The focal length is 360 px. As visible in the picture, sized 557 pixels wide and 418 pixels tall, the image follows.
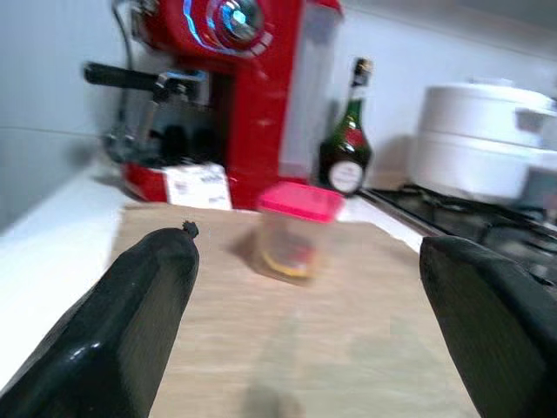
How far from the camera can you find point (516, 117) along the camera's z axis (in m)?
0.503

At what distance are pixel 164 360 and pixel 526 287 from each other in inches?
2.97

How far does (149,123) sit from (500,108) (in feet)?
1.579

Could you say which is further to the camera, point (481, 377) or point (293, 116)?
point (293, 116)

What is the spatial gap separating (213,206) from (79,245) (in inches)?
6.43

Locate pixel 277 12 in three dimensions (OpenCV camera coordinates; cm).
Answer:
(-0.5, -22.1, 39.4)

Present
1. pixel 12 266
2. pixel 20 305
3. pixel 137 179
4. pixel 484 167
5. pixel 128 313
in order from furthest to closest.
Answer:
pixel 484 167, pixel 137 179, pixel 12 266, pixel 20 305, pixel 128 313

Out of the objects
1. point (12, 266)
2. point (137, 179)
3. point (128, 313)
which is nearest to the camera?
point (128, 313)

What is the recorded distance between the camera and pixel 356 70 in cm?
58.9

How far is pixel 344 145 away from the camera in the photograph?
23.66 inches

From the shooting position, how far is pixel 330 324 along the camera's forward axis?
0.243m

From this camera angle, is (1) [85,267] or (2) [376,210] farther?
(2) [376,210]

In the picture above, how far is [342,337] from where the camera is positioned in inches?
9.09

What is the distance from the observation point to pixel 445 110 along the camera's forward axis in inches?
21.37

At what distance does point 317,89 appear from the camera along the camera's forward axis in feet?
1.522

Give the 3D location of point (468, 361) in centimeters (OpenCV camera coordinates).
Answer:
(4.1, 3.3, 7.7)

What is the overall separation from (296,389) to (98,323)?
0.150 m

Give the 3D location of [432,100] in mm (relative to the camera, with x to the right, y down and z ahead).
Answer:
(241, -175, 565)

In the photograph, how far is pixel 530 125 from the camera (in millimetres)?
510

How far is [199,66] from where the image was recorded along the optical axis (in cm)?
42.3

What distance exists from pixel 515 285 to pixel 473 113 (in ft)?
1.742

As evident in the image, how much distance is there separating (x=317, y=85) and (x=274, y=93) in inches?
2.63

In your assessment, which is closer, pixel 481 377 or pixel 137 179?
pixel 481 377
